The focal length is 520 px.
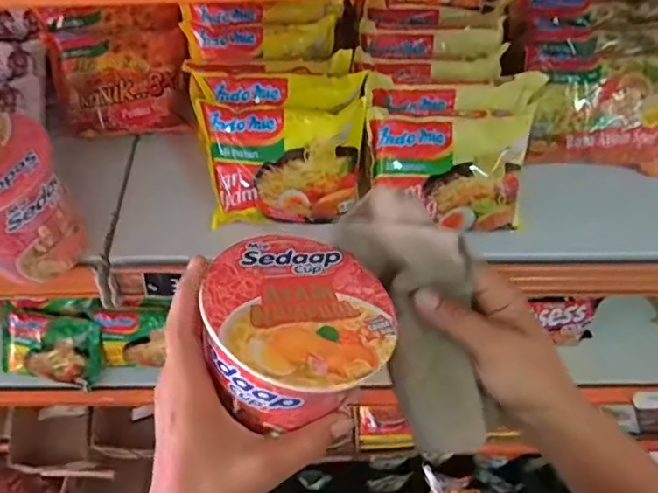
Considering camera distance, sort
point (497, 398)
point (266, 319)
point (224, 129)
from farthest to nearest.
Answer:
point (224, 129)
point (497, 398)
point (266, 319)

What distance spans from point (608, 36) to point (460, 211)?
22.0 cm

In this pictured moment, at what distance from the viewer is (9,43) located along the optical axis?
20.01 inches

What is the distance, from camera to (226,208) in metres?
0.455

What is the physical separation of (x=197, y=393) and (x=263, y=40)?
336 millimetres

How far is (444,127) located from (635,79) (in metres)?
0.180

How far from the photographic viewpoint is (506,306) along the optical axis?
311mm

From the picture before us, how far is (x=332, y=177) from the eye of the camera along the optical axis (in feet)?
1.450

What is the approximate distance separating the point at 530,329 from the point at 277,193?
229 millimetres

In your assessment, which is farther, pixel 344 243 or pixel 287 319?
pixel 344 243

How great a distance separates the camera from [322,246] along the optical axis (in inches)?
12.77

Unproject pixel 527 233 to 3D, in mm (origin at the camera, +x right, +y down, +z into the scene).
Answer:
(405, -26, 1099)

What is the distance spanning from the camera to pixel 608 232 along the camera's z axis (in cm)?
99.3

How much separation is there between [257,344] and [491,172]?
274 mm

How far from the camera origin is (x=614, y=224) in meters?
0.977

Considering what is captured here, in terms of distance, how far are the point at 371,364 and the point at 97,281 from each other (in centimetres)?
29.6

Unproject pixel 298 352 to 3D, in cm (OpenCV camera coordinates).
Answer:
(-1.5, 5.3, 26.0)

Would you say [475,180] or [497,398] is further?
[475,180]

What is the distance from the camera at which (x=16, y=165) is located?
1.213ft

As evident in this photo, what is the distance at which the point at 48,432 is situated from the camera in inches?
41.92

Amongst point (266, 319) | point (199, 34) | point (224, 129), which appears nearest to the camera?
point (266, 319)

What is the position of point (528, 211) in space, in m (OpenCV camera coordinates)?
(0.398, -0.069, 1.073)

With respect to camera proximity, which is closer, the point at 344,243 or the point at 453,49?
the point at 344,243
